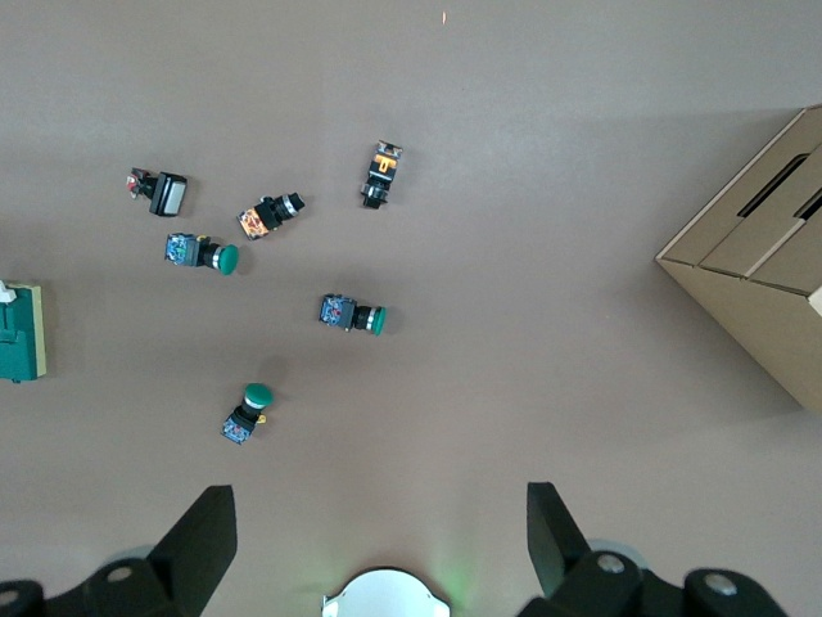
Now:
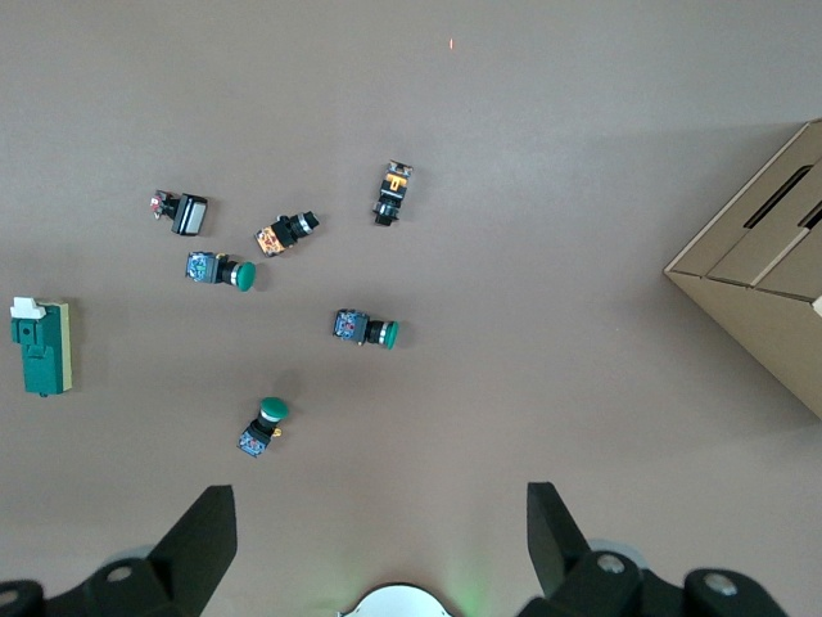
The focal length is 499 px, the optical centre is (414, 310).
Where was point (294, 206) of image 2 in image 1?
[279, 187]
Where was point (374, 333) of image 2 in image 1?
[361, 319]
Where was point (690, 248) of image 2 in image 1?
[682, 236]
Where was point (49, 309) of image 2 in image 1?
[20, 292]
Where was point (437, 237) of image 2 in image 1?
[426, 221]
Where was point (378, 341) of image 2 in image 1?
[365, 327]
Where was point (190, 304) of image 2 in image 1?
[170, 287]
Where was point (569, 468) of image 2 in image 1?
[556, 454]
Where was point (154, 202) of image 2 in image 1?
[130, 180]
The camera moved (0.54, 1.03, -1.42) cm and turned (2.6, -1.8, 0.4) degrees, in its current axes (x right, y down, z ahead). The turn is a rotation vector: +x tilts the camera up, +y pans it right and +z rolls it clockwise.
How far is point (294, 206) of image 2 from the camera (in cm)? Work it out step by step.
Same point in image 1: (279, 187)
Lens distortion: small
Without the rotation = (279, 187) rotated by (-2.6, 1.8, -0.4) degrees = (296, 213)
Disparity in y = 213 - 206 = 7 px, too small to triangulate
Depth by eye ≈ 63.1 cm
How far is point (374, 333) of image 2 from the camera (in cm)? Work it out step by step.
Same point in image 1: (361, 319)
Lens distortion: small
Without the rotation = (361, 319) rotated by (-2.6, 1.8, -0.4) degrees = (377, 342)
Disparity in y = 342 - 333 = 9 px, too small to triangulate
Depth by eye ≈ 63.6 cm
